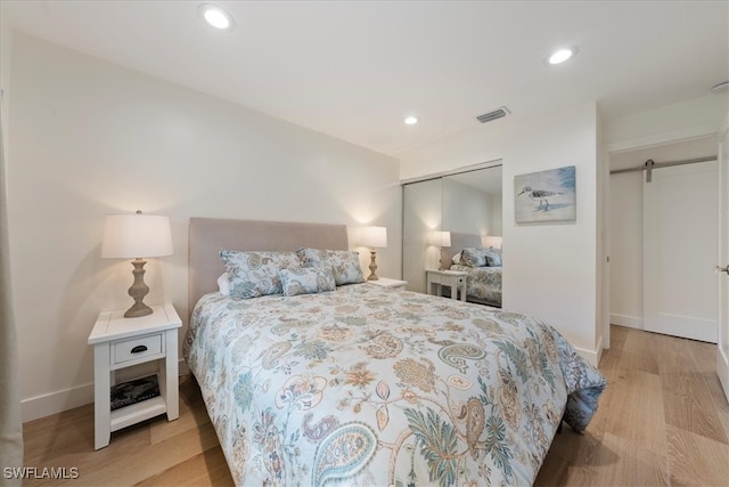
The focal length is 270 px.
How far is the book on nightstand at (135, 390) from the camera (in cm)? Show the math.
Edges: (110, 399), (158, 384)
Real span ~ 32.5 cm
Apparent span = sqrt((158 - 110)**2 + (399 - 384)**2) = 50 px
Depth = focal length * real span / apparent span = 270 * 32.5 / 50 = 175.5 cm
